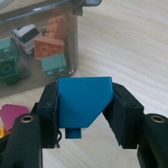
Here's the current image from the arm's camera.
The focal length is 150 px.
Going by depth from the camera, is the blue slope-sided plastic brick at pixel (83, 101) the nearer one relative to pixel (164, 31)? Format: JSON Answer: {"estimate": true}
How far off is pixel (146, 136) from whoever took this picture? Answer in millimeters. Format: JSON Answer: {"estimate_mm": 68}
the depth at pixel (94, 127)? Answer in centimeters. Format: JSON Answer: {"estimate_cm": 18.9}
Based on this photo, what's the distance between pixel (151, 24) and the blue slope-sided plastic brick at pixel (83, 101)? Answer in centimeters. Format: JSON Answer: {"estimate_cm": 24.4}
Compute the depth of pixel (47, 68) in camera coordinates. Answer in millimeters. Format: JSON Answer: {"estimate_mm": 184}
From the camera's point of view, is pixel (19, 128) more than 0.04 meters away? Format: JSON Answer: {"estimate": true}
